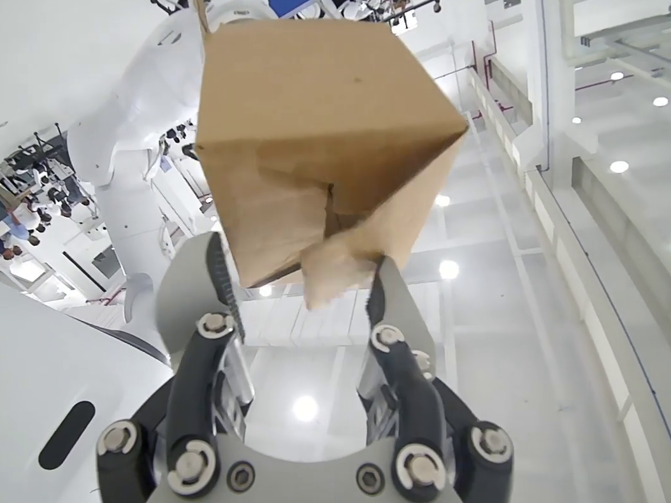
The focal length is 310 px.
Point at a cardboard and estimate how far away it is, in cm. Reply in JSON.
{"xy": [326, 146], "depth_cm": 9.0}
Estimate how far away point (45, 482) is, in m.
0.272
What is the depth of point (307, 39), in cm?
12.1
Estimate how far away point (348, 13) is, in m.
1.609
